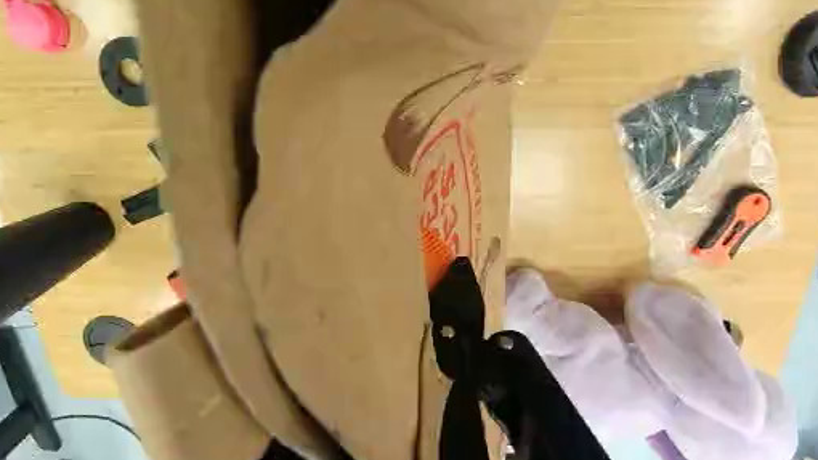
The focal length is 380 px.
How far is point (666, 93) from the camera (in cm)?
42.4
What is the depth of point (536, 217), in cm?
47.0
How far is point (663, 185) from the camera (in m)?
0.453
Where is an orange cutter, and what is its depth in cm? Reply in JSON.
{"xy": [732, 223], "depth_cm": 45.2}
